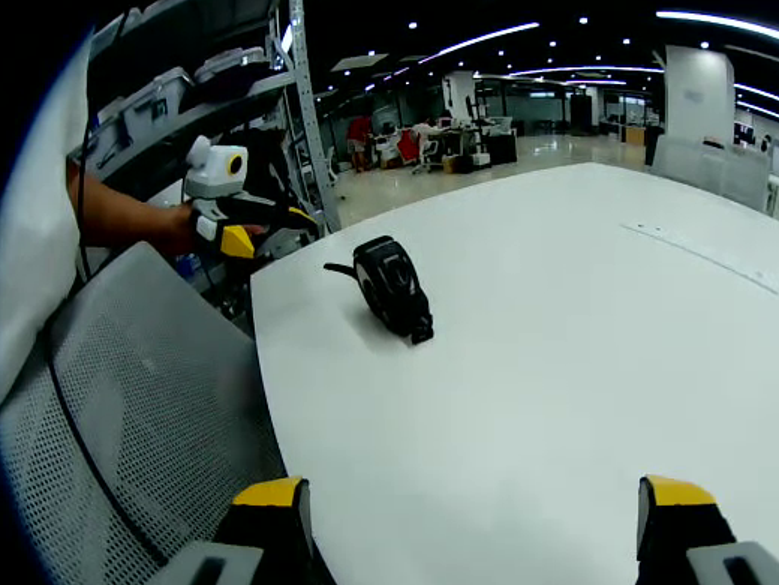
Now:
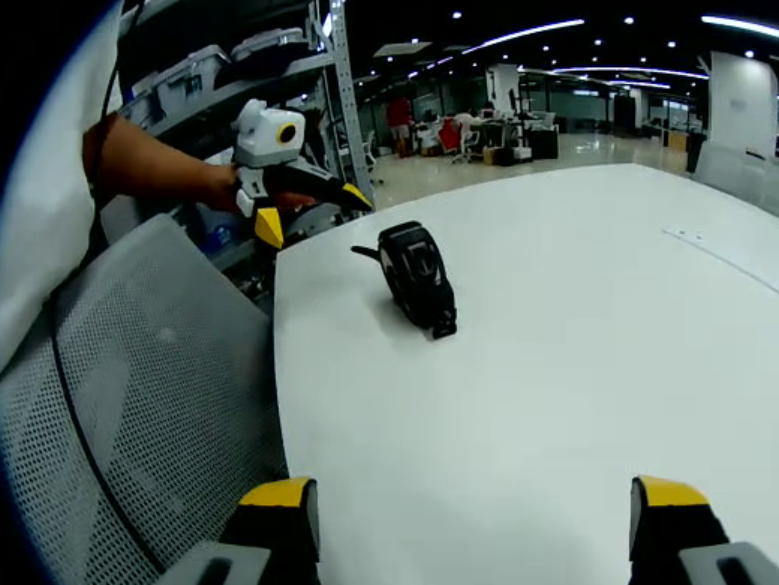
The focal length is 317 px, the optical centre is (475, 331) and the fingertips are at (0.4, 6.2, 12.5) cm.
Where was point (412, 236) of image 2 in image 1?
[386, 249]
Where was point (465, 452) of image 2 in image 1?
[453, 446]
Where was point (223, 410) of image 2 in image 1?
[217, 431]
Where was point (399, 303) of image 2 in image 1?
[377, 314]
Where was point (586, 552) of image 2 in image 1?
[584, 550]
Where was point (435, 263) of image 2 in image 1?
[408, 273]
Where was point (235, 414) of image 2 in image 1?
[229, 434]
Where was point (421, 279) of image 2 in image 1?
[398, 290]
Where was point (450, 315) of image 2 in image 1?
[427, 321]
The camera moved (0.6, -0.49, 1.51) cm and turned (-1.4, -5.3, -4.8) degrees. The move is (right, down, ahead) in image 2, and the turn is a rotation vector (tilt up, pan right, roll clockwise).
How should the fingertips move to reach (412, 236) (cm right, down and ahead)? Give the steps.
Match in image 1: (386, 249)
Lens distortion: too large to triangulate
Depth ≈ 26.6 cm
Right of the camera ≈ -5.5 cm
Down from the camera ≈ -8.4 cm
From the fingertips = (right, down, depth) − fingertips = (-5.5, -8.4, 26.6) − (0.4, 6.2, 12.5) = (-5.9, -14.6, 14.1) cm
Between the fingers? no
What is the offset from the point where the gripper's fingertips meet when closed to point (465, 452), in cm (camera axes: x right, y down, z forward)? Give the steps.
Match in image 1: (453, 446)
Lens distortion: small
Without the rotation = (453, 446) rotated by (1.4, 5.3, 4.8) degrees = (473, 436)
Parallax in y = 436 − 452 = -16 px
Pixels from centre = 436 − 331 = 105 px
Depth = (focal length × move down − pixels from centre × move ahead) ÷ parallax = (317 × (-0.49) − 105 × 1.51) ÷ (-16) = (-155.33 − 158.55) ÷ (-16) = -313.88 ÷ (-16) = 19.6 cm
Right of the camera ≈ -0.7 cm
Down from the camera ≈ 7.8 cm
From the fingertips = (right, down, depth) − fingertips = (-0.7, 7.8, 19.6) − (0.4, 6.2, 12.5) = (-1.1, 1.6, 7.1) cm
Between the fingers? no
